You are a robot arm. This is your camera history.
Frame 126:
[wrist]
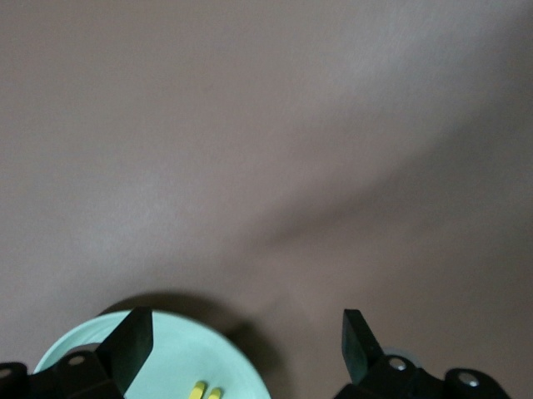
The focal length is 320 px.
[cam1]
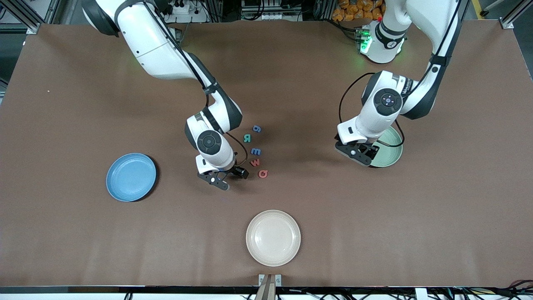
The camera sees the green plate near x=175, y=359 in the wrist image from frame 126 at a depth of 10.3 inches.
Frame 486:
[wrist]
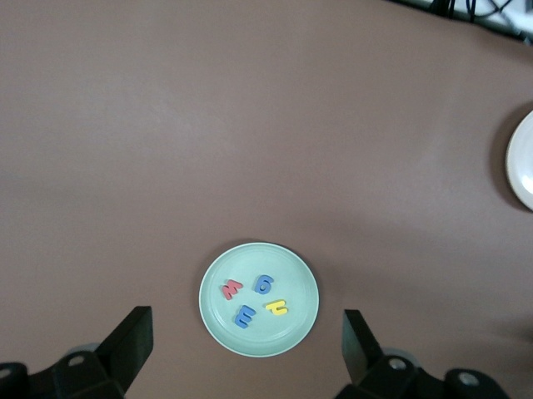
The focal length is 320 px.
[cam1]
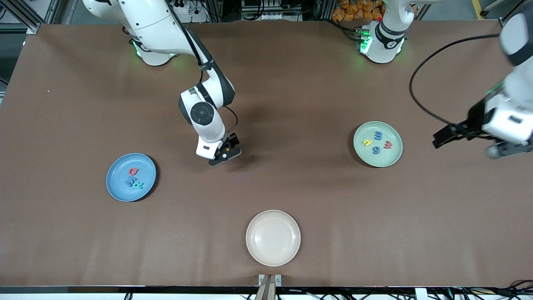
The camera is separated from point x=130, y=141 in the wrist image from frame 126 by 9.7 inches.
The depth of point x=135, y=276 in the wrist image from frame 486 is 21.8 inches.
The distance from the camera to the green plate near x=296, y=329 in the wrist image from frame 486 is 21.8 inches.
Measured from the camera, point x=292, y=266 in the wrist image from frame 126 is 10.0 inches away.
